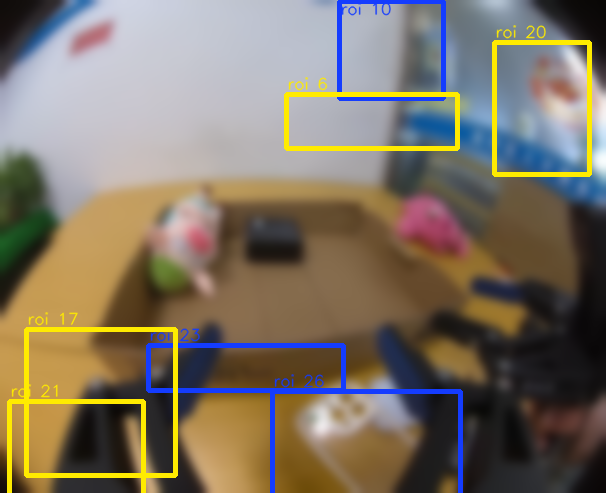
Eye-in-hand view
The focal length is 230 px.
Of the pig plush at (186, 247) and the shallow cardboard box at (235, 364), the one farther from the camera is the pig plush.
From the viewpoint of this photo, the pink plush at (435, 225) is 20.3 inches away.
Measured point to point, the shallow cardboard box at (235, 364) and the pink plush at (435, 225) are 21.8 inches apart.
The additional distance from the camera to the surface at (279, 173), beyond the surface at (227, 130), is 6.8 inches.
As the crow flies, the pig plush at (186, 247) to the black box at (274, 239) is 5.9 inches.
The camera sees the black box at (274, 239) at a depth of 15.2 inches.
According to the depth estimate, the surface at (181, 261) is 11.1 inches from the camera.
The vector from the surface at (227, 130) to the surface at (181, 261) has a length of 27.8 inches.
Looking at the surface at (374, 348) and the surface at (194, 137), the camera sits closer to the surface at (374, 348).
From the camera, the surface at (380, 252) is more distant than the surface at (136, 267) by 8.7 inches.
